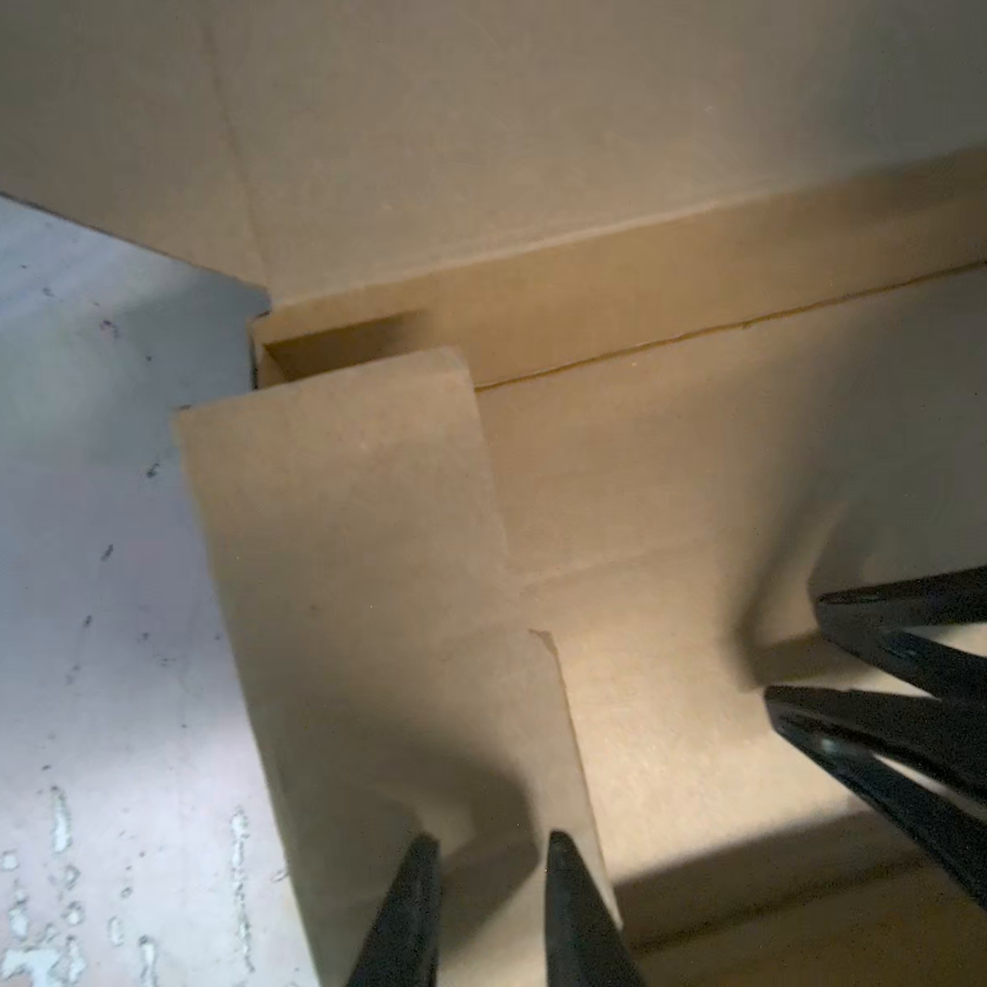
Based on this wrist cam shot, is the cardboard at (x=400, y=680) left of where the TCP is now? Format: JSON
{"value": true}
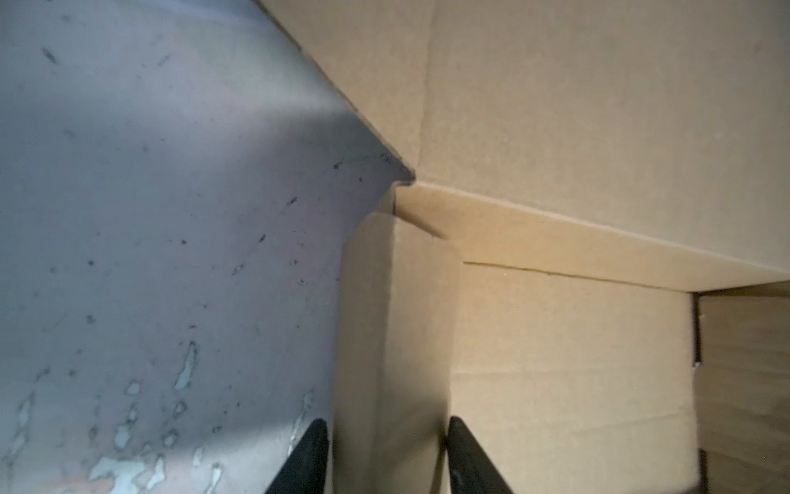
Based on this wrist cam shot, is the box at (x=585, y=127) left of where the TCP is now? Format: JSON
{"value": false}
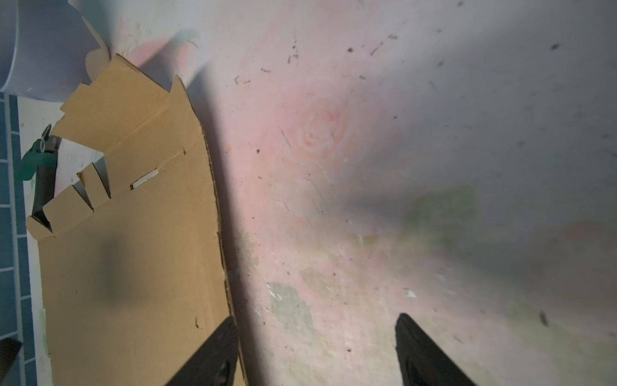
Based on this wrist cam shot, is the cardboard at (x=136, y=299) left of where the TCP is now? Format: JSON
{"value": true}
